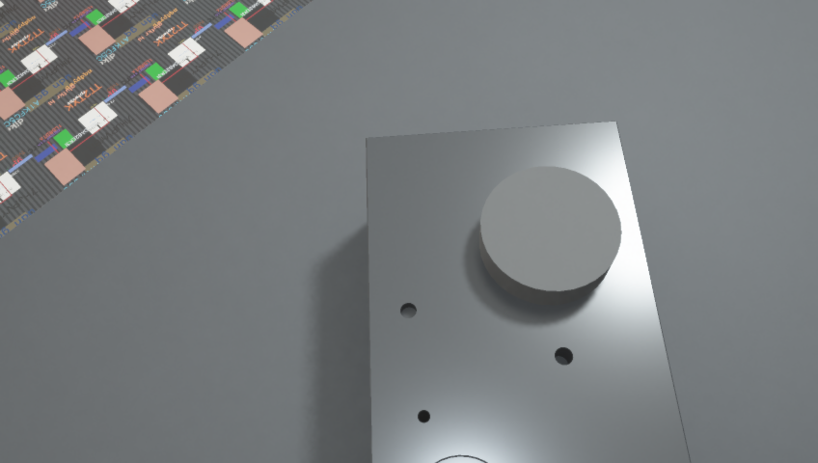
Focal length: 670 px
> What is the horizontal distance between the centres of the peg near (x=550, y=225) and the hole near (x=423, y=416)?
7.8 cm
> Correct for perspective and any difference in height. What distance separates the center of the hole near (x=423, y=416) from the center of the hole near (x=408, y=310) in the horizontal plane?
3.8 cm
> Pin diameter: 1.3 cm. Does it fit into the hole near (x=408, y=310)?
no
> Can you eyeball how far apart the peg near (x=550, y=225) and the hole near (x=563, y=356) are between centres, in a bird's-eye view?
4.3 cm
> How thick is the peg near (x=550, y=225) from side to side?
4.9 cm
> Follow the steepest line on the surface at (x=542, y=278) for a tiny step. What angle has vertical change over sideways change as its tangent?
0 deg
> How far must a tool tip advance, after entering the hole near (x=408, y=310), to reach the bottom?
0.5 cm
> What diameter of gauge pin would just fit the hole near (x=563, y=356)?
0.6 cm
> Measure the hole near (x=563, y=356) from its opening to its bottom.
1.1 cm
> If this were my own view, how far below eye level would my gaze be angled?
64 deg
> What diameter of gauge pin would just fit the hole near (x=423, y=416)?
0.4 cm
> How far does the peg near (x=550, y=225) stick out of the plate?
1.4 cm
